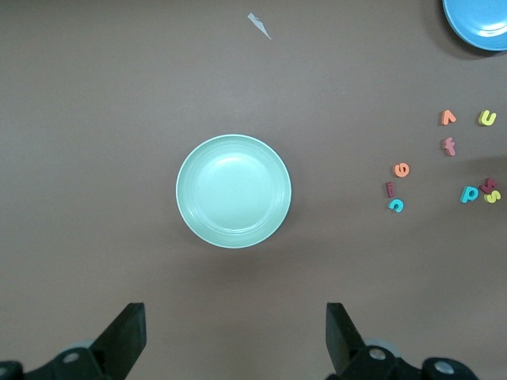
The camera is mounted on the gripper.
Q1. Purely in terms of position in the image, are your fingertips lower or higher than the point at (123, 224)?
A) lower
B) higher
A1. A)

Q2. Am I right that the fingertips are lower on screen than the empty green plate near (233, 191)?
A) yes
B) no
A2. A)

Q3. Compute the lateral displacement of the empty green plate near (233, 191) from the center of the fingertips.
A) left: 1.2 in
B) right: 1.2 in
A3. A)

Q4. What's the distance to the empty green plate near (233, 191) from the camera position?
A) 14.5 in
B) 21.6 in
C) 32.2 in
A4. B)

